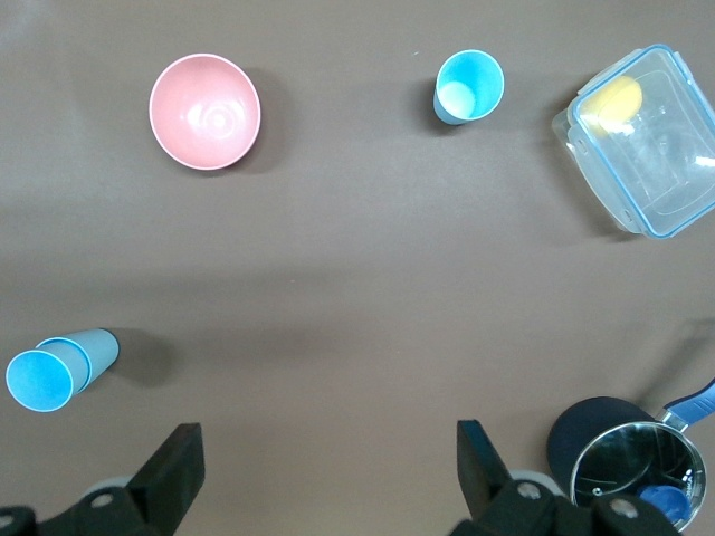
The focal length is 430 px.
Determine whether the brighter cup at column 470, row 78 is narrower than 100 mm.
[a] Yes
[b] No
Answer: a
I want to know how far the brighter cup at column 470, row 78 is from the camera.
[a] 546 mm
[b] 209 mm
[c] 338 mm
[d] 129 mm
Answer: a
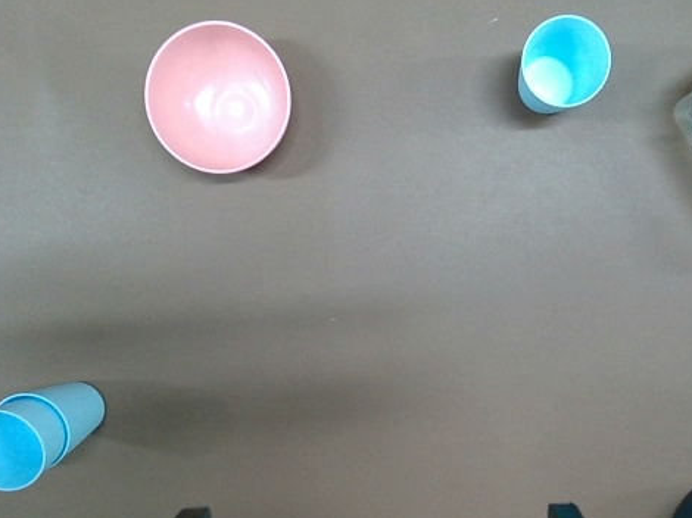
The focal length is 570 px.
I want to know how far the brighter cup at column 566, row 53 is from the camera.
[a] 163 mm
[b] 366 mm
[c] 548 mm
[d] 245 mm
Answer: c
